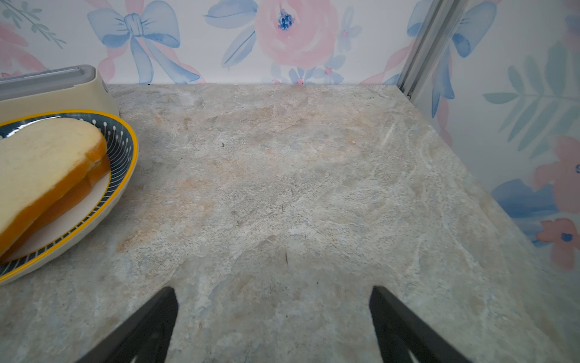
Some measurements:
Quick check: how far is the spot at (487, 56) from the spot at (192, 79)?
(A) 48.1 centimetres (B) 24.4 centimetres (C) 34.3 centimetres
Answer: A
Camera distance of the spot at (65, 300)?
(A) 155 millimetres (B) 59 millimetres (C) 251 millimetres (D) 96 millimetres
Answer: A
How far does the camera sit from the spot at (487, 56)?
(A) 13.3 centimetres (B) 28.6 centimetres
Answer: B
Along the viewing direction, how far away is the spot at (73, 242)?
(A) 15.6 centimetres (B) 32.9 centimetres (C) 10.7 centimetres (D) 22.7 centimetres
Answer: A
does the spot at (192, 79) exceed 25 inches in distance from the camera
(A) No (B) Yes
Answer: A
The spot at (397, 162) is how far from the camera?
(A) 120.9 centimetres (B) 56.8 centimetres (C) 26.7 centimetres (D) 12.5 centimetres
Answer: C
